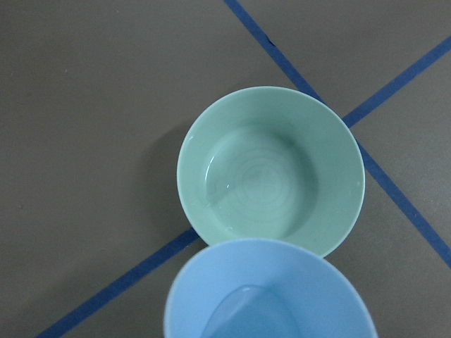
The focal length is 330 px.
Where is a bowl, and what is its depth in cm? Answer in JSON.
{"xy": [270, 165], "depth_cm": 24.7}
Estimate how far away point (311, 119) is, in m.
0.227
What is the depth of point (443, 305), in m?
0.228
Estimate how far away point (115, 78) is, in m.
0.267
